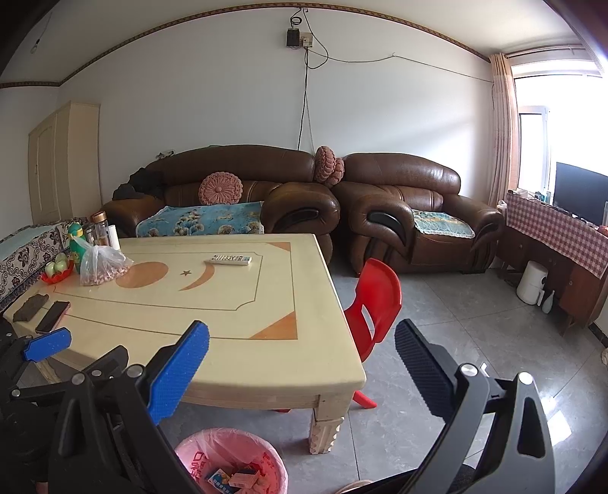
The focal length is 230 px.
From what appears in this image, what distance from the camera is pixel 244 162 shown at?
1.852 m

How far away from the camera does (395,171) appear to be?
1942 mm

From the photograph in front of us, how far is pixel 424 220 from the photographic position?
5.110ft

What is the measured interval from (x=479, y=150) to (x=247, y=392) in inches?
129.12

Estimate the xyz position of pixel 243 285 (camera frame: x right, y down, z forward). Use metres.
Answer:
(-0.167, 0.083, 0.656)

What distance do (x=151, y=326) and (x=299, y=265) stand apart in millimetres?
496

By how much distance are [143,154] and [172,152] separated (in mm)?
444

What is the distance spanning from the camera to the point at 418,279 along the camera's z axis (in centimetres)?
166.0

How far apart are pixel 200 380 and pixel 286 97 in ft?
7.642

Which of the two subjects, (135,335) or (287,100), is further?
(287,100)

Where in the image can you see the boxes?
(237, 477)

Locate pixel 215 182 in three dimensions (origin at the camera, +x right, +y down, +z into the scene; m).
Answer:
(-0.696, -0.600, 1.753)

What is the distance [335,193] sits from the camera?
6.149 ft

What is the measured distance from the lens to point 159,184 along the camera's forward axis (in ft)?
5.796

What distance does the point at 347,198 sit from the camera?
1.620 meters

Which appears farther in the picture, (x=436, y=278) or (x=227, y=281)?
(x=436, y=278)

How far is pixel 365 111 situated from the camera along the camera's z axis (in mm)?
1953

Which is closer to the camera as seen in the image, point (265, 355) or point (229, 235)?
point (265, 355)
